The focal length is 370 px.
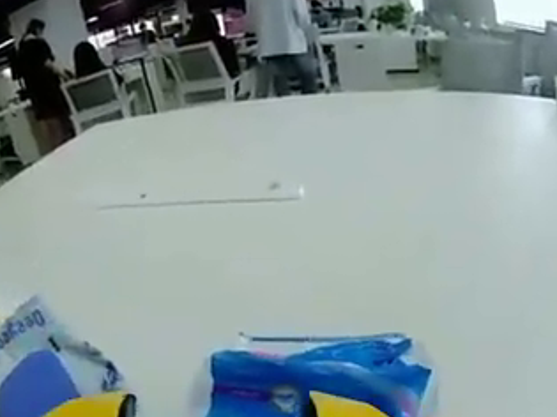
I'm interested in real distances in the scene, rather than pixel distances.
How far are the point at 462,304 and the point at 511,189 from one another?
9.52 inches

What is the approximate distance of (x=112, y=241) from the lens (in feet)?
1.408

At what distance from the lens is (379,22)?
125.91 inches

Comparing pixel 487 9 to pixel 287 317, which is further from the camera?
pixel 487 9

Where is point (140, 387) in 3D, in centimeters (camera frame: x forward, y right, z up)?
(23.5, -9.7, -13.2)

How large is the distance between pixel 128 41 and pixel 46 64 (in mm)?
866

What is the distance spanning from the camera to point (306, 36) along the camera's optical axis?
2.637 metres

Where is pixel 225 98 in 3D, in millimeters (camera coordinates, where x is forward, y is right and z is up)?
(2682, -376, 831)

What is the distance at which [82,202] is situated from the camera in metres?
0.556

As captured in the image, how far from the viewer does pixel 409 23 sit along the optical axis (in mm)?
3124

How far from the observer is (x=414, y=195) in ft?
1.447

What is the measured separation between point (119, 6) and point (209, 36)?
4.248 ft

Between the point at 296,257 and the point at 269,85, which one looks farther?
the point at 269,85

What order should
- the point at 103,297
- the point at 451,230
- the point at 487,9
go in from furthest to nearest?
the point at 487,9
the point at 451,230
the point at 103,297

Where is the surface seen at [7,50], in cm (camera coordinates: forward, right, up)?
(425.9, -403.1, 259.6)

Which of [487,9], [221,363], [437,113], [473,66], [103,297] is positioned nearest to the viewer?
[221,363]

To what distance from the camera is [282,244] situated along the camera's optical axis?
38.3cm

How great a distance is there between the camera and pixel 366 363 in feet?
0.751

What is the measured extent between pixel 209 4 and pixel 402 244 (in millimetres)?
3338

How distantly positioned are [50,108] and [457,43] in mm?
3355

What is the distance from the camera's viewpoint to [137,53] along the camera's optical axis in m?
3.291

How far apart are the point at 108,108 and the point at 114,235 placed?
8.561ft
